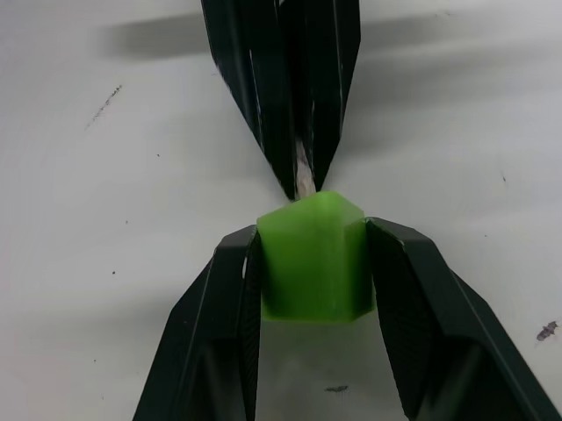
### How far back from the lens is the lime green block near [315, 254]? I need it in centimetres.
Roughly 7.9 centimetres from the viewpoint.

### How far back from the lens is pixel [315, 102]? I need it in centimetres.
Roughly 8.3 centimetres from the viewpoint.

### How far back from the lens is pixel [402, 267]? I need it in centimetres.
Roughly 7.0 centimetres from the viewpoint.

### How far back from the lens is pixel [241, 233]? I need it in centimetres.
Roughly 8.9 centimetres from the viewpoint.

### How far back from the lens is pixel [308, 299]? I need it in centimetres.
Roughly 8.0 centimetres from the viewpoint.

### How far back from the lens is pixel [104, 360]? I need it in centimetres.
Roughly 9.2 centimetres from the viewpoint.

